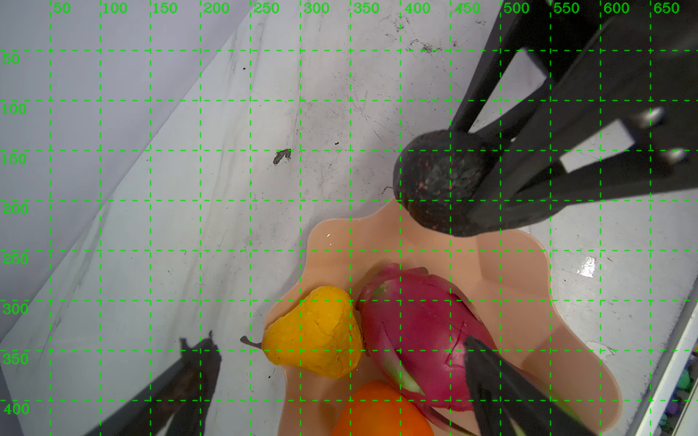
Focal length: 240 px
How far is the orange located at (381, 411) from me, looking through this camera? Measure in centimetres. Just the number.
17.3

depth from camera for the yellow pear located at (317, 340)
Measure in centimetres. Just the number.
19.5

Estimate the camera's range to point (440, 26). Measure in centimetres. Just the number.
35.2

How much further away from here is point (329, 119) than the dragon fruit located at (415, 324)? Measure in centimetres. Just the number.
18.5

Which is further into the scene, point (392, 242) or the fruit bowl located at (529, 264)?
point (392, 242)

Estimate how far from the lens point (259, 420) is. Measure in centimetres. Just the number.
27.0

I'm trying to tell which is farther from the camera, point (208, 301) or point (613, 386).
point (208, 301)

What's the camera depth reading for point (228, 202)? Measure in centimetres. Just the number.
36.8

